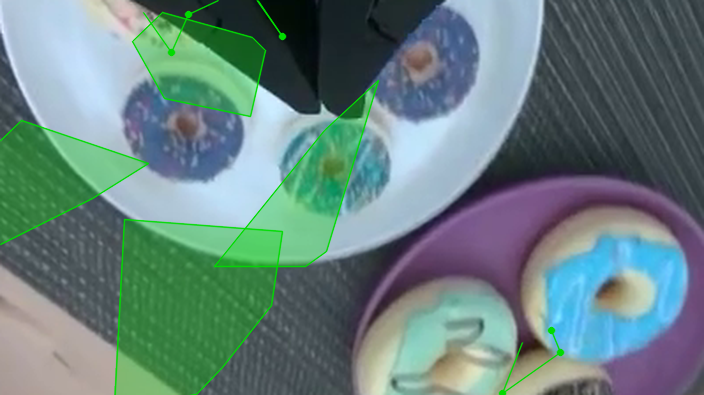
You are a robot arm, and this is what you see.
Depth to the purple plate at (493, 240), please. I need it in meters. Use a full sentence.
The distance between the lens and the purple plate at (493, 240) is 0.278m.
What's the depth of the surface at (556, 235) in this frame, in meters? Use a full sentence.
The camera sees the surface at (556, 235) at a depth of 0.267m.
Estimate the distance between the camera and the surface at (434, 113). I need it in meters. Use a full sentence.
The distance between the lens and the surface at (434, 113) is 0.235m.
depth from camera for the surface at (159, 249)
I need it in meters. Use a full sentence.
Looking through the camera, the surface at (159, 249) is about 0.271m away.
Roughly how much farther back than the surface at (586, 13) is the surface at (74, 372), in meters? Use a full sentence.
Depth-wise, the surface at (74, 372) exceeds the surface at (586, 13) by 0.056m.
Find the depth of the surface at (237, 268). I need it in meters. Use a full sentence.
The distance from the camera to the surface at (237, 268) is 0.281m.
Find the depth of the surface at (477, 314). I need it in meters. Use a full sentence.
The z-distance from the camera to the surface at (477, 314) is 0.259m.
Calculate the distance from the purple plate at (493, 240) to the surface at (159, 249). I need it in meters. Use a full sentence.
The distance of the purple plate at (493, 240) from the surface at (159, 249) is about 0.158m.
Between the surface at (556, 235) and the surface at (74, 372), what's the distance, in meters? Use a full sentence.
From the surface at (556, 235) to the surface at (74, 372) it is 0.249m.
